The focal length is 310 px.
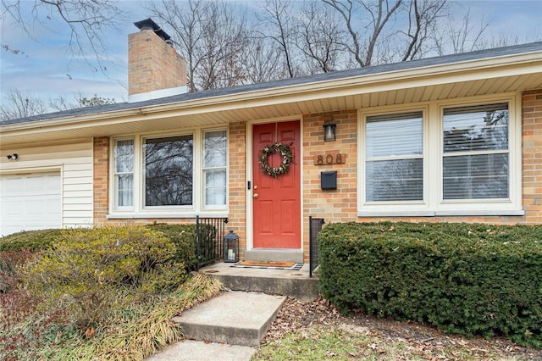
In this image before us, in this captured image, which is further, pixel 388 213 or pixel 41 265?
pixel 388 213

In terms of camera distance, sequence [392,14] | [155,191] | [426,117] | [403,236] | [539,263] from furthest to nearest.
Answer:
[392,14], [155,191], [426,117], [403,236], [539,263]

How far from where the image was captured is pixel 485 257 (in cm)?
273

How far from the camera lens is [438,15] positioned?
12.6 m

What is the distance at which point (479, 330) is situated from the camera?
9.32 feet

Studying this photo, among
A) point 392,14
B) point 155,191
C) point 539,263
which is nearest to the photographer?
point 539,263

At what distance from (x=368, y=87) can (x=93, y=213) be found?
5581 mm

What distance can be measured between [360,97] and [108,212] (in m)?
5.10

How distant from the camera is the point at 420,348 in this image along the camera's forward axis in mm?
2703

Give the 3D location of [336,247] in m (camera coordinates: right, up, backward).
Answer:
(0.69, -0.70, -3.24)

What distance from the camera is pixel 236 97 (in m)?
4.55

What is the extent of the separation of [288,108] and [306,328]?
3037mm

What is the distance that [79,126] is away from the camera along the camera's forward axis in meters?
5.53

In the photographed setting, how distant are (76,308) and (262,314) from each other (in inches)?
70.7

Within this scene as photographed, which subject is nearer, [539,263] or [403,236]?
[539,263]

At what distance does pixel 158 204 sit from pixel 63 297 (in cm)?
295

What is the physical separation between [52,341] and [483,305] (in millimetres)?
3977

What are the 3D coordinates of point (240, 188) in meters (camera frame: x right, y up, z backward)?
(-0.51, -0.14, -5.25)

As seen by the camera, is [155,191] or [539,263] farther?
[155,191]

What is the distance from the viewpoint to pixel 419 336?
291 centimetres

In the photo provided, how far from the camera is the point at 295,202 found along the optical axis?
505 centimetres

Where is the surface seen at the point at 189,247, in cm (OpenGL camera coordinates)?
(-112, -92, -419)

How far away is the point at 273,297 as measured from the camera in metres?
3.77
